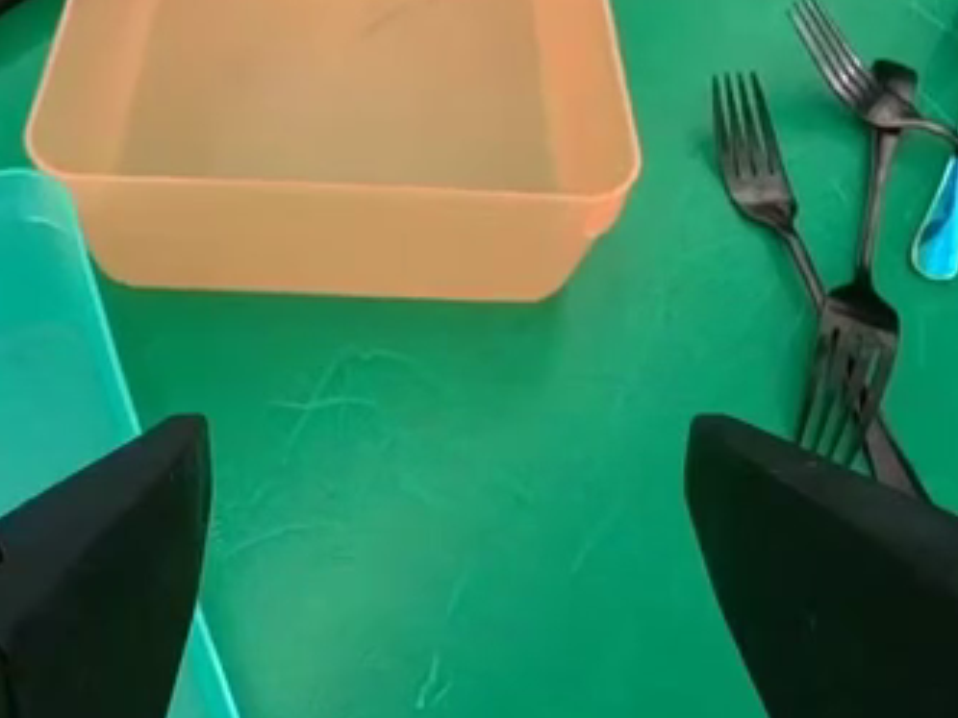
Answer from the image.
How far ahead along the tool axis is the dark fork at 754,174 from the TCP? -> 26.2cm or so.
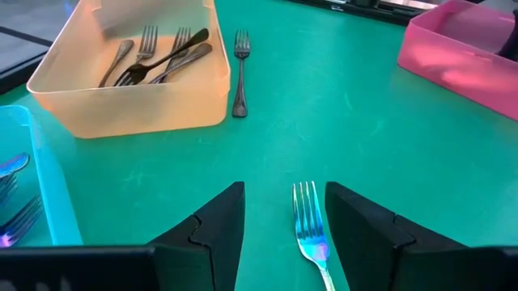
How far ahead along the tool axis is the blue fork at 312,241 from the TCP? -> 8.4cm or so.
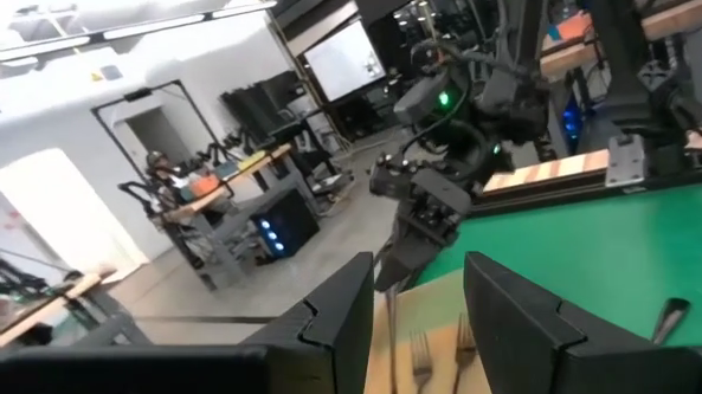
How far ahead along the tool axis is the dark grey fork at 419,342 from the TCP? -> 29.8cm or so.
